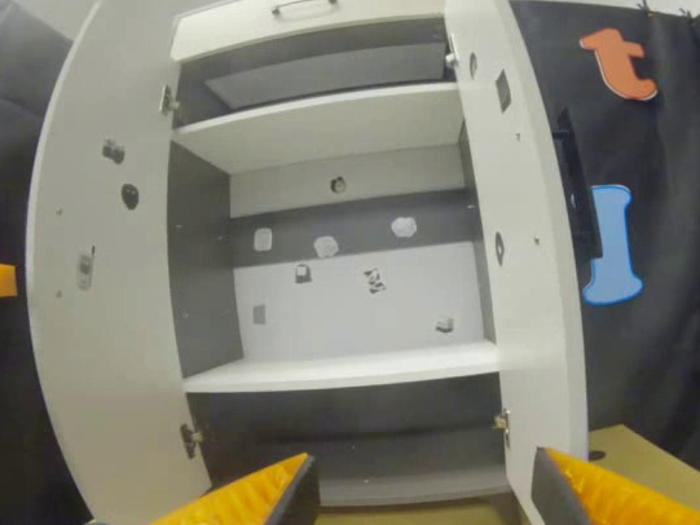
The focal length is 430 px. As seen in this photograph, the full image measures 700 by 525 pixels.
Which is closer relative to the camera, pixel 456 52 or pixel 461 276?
pixel 456 52

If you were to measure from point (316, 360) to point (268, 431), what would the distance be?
236 mm

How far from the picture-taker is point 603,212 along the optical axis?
0.824m

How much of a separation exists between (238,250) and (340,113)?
42.0 cm

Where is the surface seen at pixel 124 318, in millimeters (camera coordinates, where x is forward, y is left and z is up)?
(513, 316, -81)

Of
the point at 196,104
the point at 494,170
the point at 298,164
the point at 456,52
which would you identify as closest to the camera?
the point at 494,170

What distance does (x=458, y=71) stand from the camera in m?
0.563

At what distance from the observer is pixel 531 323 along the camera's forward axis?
0.353 metres

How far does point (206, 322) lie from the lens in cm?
74.7

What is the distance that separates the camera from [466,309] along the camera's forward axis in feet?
2.681

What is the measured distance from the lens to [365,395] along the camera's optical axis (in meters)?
0.872

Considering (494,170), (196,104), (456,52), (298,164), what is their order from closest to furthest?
(494,170), (456,52), (196,104), (298,164)

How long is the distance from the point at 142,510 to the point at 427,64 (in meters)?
1.001

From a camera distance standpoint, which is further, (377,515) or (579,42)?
(579,42)

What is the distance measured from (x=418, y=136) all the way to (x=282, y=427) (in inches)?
30.80

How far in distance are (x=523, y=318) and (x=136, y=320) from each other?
508mm

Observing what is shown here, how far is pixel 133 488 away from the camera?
422mm

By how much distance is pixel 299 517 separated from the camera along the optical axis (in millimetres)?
113

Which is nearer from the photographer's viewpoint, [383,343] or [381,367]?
[381,367]

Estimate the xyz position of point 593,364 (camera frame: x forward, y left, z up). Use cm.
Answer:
(83.2, -57.0, -27.2)

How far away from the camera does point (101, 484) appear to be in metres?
0.406

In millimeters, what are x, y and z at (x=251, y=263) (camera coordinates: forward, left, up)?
(902, 219, 0)

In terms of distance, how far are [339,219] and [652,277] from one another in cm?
75.3
